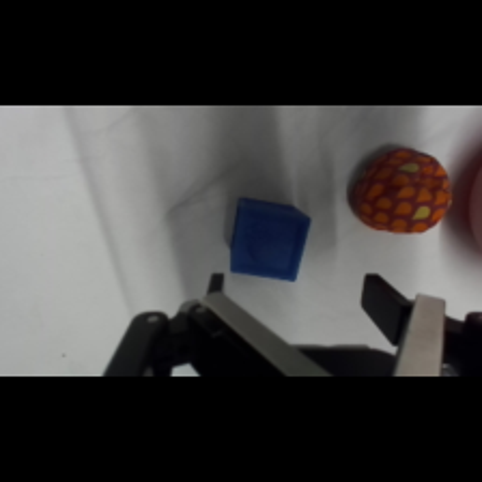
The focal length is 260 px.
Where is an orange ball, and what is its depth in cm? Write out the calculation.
Position in the image: (401, 190)
Opposite edges: (402, 149), (402, 231)
Size in pixels = 231 - 149 = 82 px
Real size ≈ 6.9 cm
Depth = focal length × real size / size in pixels = 260 × 6.9 / 82 = 21.9 cm
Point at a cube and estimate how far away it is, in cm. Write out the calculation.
Position in the image: (270, 239)
Opposite edges: (234, 234), (304, 246)
Size in pixels = √((304 - 234)² + (246 - 234)²) = 71 px
Real size ≈ 5.7 cm
Depth = focal length × real size / size in pixels = 260 × 5.7 / 71 = 20.9 cm
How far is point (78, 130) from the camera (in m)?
0.227
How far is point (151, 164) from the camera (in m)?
0.237
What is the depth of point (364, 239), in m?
0.264
